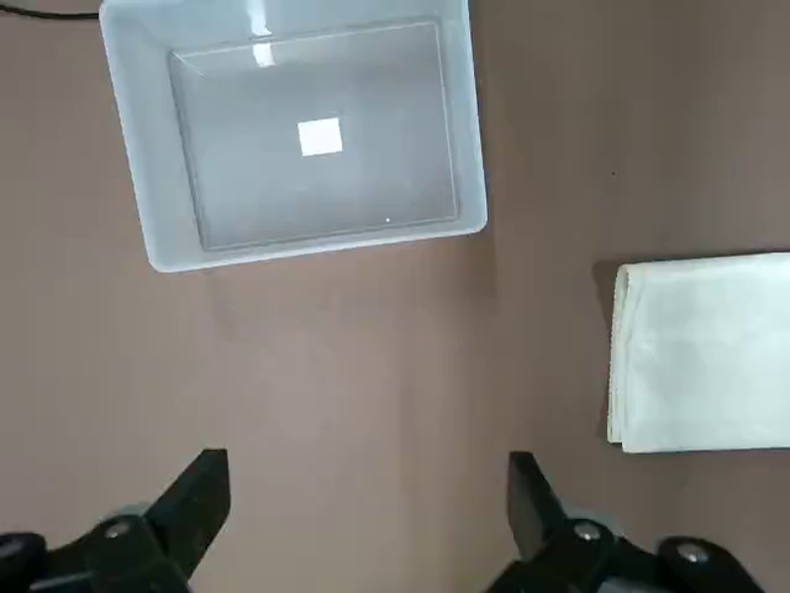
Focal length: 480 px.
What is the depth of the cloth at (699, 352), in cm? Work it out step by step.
Physical size ≈ 22.8 cm
Endpoints: (699, 260), (699, 449)
Apparent size = 449 - 260 = 189 px
Distance = focal length × physical size / apparent size = 480 × 22.8 / 189 = 57.9 cm
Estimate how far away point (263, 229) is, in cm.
54.9
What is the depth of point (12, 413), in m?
0.573
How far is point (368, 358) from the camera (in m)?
0.566
